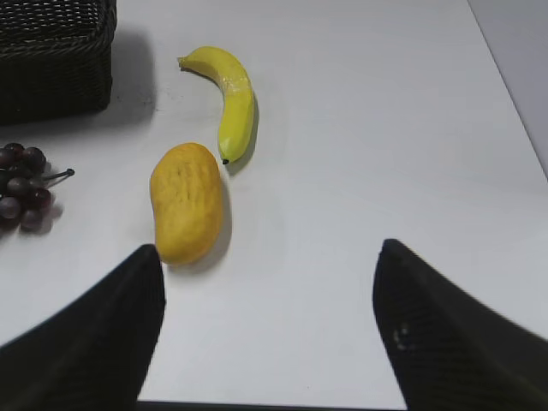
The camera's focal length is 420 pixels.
Want the mango at (185, 179) farther from the image centre? Push it from which side, right or left?
a: right
b: left
a: right
If a scanner read this picture from top to bottom, which of the mango at (185, 179) or the banana at (210, 62) would get scanned first?
a: the mango
b: the banana
b: the banana
Would the banana at (210, 62) have a smaller row number than the mango at (185, 179) in an image array where row 0 is the top?
a: yes
b: no
a: yes
If I rotate the picture 270 degrees clockwise, is the gripper above or below the banana at (210, 62)?
a: above
b: below
a: above
